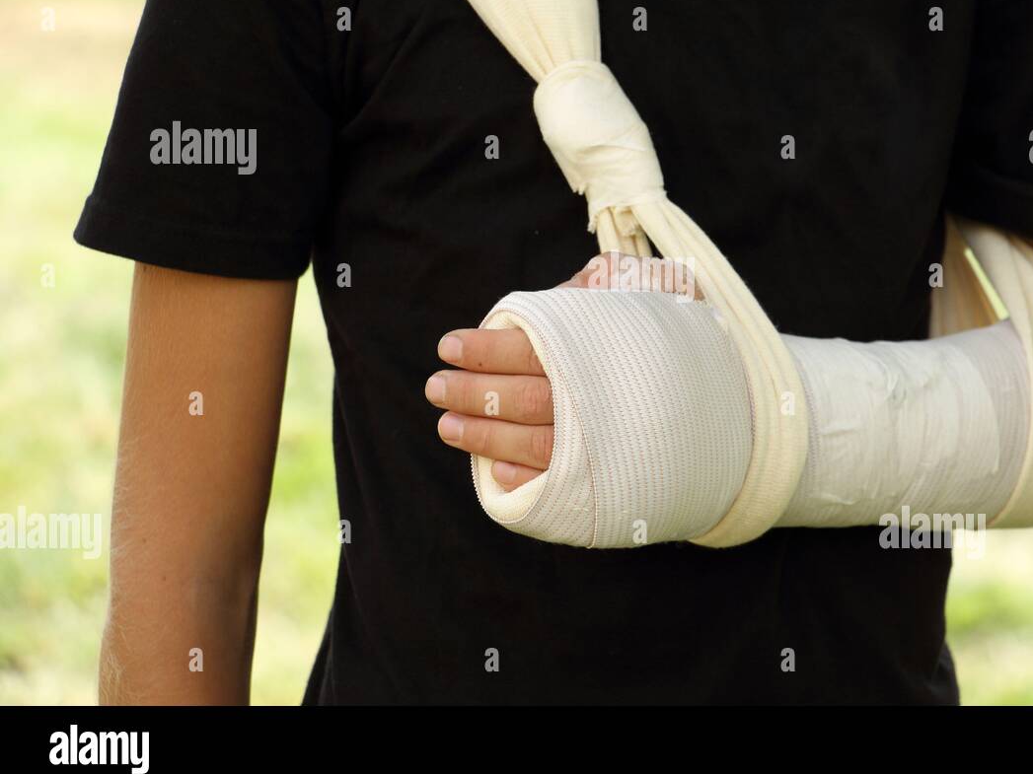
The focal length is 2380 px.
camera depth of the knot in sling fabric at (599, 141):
90.0 cm.
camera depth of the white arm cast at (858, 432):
95.0 cm.
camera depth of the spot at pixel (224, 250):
90.9 cm.
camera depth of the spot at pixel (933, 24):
98.2 cm.
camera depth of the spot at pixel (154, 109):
90.1 cm.
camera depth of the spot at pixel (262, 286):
93.1 cm.
